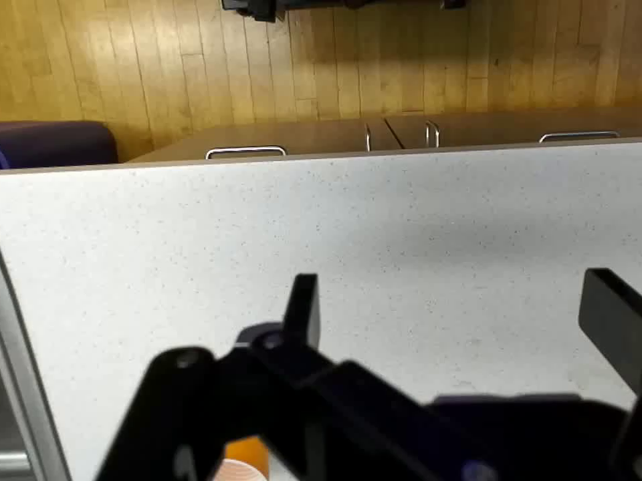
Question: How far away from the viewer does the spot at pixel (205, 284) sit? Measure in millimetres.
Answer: 575 millimetres

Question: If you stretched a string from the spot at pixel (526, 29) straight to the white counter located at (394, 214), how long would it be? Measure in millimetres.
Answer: 1025 millimetres

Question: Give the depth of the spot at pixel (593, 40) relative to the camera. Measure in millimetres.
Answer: 1261 millimetres

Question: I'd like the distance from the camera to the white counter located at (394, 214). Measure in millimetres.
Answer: 533 millimetres

